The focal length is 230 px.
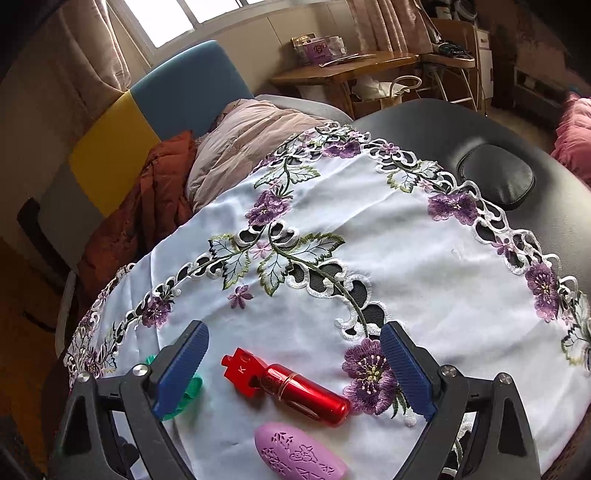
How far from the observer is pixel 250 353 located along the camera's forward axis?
0.604 ft

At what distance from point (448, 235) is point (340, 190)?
0.14 meters

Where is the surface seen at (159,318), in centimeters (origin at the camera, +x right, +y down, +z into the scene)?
(-17.7, 7.8, 25.4)

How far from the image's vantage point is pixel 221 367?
7.59 inches

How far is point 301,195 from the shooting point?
280mm

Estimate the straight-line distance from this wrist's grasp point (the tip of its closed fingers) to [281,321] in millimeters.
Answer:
74

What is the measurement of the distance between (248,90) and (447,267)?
2.803 ft

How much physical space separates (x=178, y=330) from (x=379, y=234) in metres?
0.25

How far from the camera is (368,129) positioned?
31.9 cm

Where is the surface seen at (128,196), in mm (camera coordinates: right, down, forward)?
(-574, -216, 611)

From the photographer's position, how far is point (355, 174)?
0.27 meters

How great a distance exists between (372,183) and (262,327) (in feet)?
0.67

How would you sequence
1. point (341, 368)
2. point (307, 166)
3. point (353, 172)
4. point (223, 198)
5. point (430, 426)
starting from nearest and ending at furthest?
1. point (430, 426)
2. point (341, 368)
3. point (353, 172)
4. point (307, 166)
5. point (223, 198)

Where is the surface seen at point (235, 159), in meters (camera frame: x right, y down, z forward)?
(-0.120, -0.204, 0.425)

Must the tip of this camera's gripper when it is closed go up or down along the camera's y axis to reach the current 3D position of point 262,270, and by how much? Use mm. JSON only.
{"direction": "up", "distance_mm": 24}

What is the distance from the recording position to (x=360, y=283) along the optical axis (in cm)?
19.3

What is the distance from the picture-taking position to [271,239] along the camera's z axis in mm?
257

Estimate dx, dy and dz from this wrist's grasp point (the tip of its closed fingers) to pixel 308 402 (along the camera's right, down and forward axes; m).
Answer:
(0.009, 0.062, 0.003)

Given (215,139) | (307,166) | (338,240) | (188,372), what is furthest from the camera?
(215,139)

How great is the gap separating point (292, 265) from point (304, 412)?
138mm

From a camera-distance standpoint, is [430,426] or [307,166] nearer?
[430,426]

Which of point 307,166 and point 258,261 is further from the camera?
point 307,166

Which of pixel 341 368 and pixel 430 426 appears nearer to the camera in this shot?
pixel 430 426

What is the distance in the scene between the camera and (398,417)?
0.12 m

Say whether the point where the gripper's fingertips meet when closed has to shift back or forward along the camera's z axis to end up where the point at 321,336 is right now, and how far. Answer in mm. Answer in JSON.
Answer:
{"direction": "forward", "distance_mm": 49}

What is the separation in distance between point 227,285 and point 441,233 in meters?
0.23

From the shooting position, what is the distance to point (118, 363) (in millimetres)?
235
